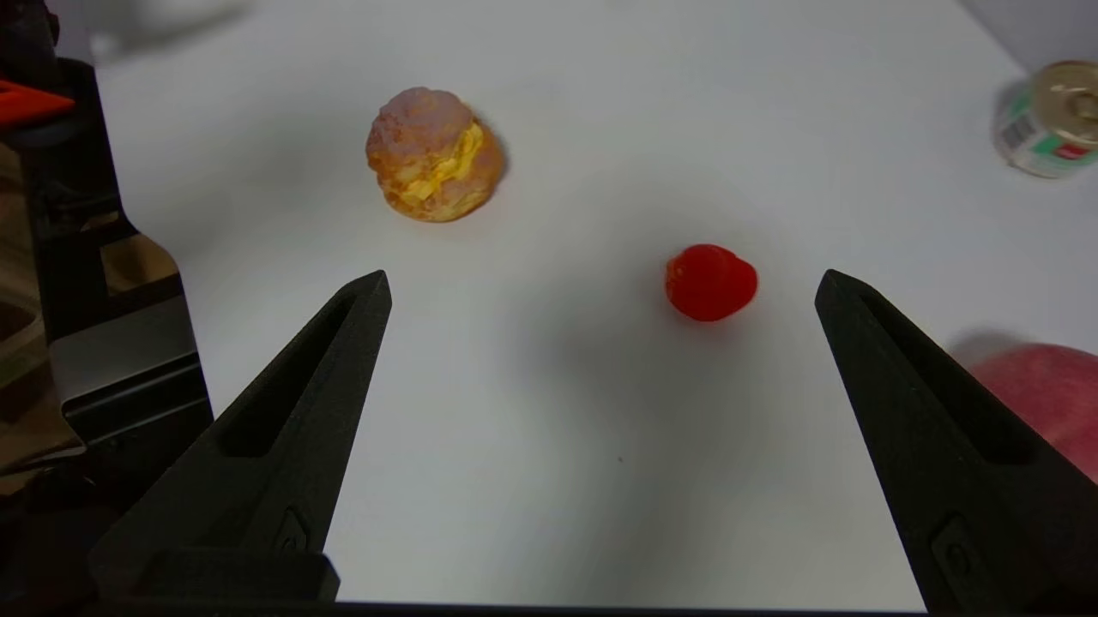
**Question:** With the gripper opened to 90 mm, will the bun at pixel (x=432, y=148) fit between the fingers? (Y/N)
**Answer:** Y

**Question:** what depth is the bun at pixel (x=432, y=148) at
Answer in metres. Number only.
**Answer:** 0.304

